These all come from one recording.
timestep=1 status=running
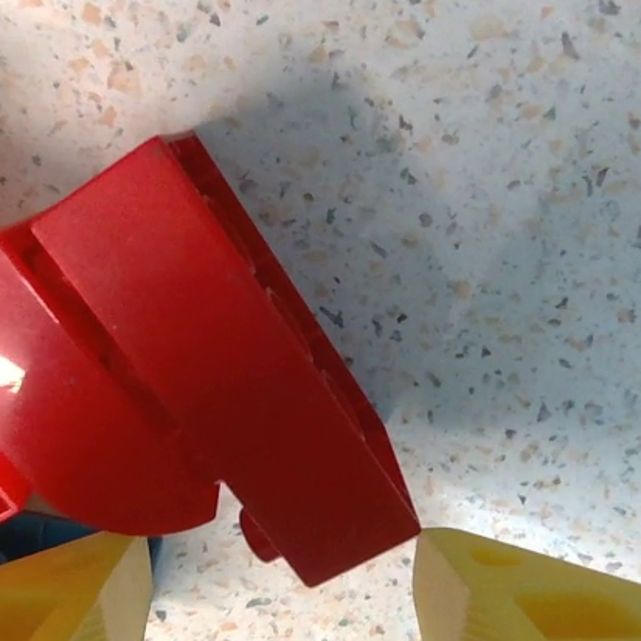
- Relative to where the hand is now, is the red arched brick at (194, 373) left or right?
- Left.
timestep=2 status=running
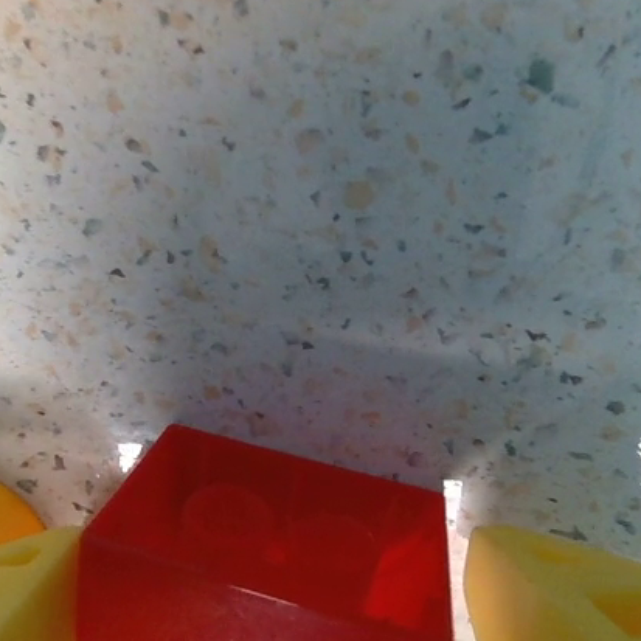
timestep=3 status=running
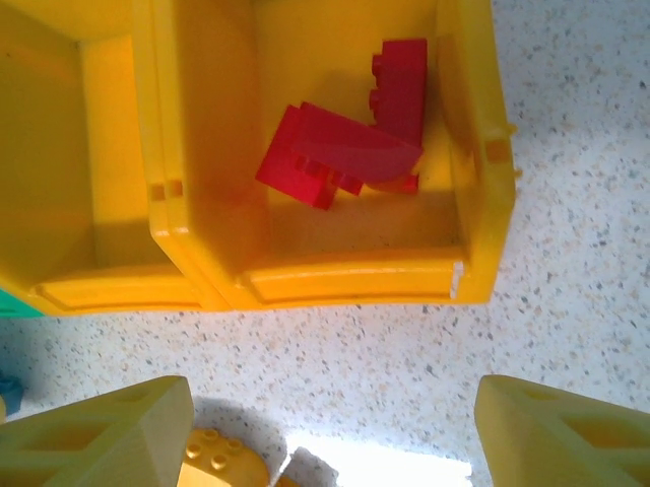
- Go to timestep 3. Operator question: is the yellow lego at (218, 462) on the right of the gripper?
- No.
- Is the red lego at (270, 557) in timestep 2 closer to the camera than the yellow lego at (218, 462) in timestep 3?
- Yes.
